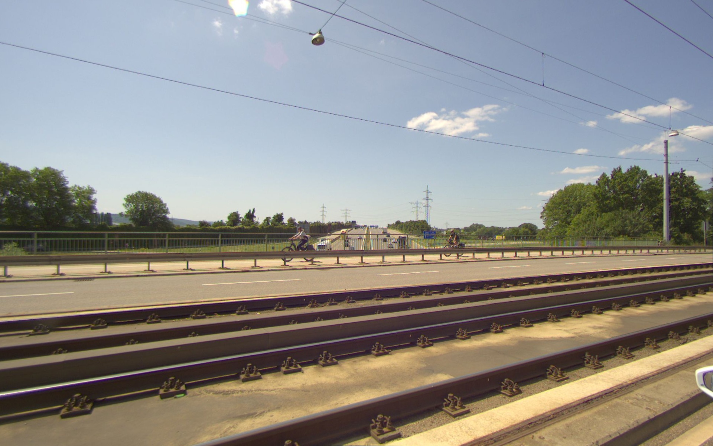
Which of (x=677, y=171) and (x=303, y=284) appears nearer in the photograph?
(x=303, y=284)

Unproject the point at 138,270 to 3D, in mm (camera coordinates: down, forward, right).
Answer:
(1562, 13190, -7951)

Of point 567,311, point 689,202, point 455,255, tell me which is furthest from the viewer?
point 689,202

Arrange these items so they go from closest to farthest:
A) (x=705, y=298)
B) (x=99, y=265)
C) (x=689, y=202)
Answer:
(x=705, y=298) < (x=99, y=265) < (x=689, y=202)

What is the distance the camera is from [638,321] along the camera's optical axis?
6065 millimetres

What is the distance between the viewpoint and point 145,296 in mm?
8395

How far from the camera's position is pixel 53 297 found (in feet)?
26.4

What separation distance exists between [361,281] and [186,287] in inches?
191

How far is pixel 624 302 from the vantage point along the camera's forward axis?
24.8 feet

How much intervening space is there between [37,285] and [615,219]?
5521 centimetres

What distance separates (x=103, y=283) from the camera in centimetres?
1064

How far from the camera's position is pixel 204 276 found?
12.3 meters

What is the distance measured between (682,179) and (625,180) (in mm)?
8933

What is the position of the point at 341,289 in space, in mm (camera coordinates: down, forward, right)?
(1446, 8587, -419)

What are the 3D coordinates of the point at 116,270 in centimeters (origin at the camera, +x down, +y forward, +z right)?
(155, 1323, -877)

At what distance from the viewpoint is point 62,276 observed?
11.8 metres

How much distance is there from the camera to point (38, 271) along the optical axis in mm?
12567

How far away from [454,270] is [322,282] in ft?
19.4

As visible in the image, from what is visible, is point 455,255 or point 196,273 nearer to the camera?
point 196,273

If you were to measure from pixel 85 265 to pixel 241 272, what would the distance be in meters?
6.32

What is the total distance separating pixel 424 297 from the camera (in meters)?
8.18

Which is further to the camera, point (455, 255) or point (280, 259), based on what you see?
point (455, 255)

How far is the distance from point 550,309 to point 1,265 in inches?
720
